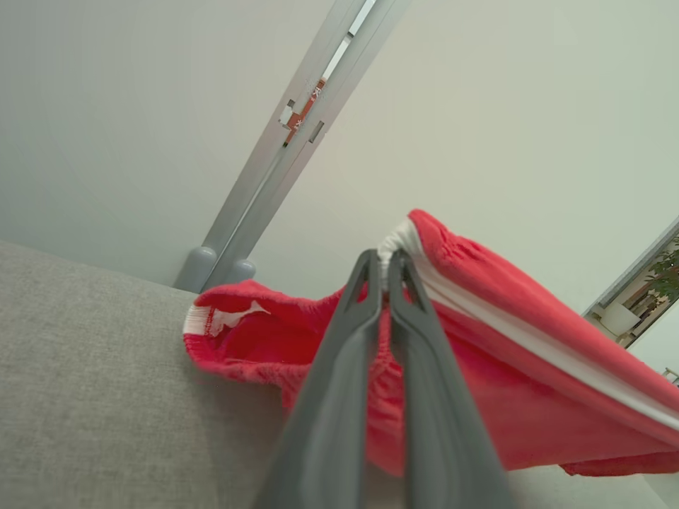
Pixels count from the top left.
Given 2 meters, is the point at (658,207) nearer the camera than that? yes
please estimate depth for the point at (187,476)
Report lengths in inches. roughly 6.8 inches
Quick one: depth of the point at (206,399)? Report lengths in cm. roughly 21.5 centimeters
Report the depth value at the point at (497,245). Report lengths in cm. roughly 71.0 centimeters
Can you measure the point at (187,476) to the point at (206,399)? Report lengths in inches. roughly 1.8 inches
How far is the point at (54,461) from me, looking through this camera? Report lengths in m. roughly 0.151 meters
